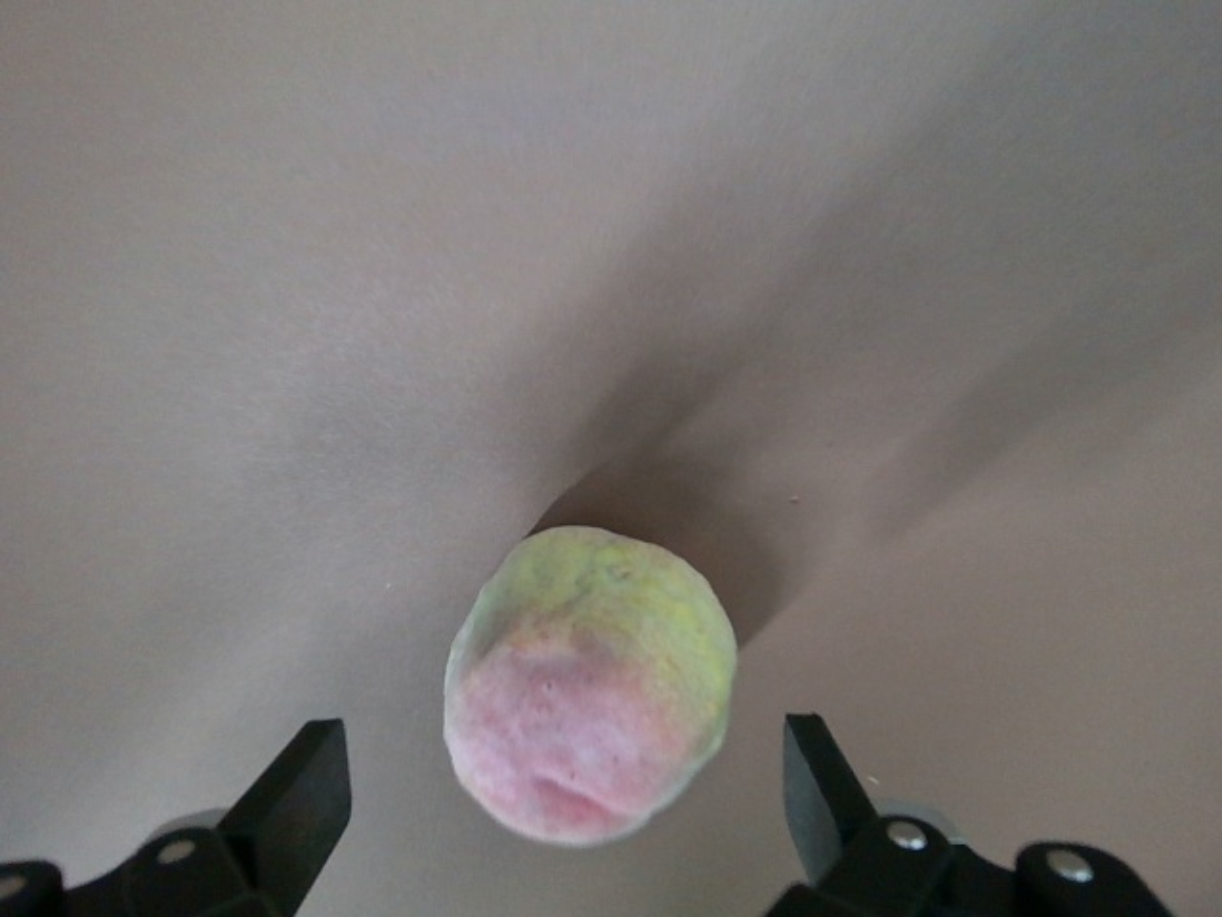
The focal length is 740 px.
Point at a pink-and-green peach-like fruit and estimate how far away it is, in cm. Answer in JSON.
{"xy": [592, 654], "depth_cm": 15.9}
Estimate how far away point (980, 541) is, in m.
0.214
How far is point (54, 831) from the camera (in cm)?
28.0
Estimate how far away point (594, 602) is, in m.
0.167
